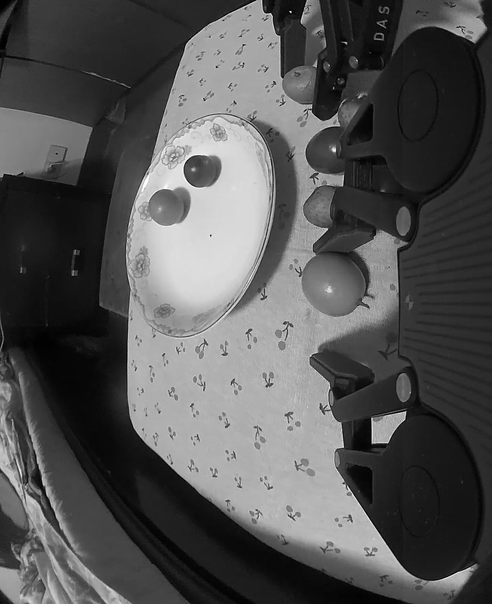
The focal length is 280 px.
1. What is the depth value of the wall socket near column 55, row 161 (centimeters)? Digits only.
98
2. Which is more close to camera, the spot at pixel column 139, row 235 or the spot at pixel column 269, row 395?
spot at pixel column 269, row 395
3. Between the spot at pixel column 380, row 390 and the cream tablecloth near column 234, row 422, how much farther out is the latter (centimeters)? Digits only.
14
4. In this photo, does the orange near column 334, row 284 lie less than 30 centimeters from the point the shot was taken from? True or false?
true
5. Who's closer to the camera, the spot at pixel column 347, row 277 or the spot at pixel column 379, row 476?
spot at pixel column 379, row 476
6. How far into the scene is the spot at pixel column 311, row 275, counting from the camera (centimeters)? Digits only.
14
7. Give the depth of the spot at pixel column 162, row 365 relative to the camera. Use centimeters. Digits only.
28
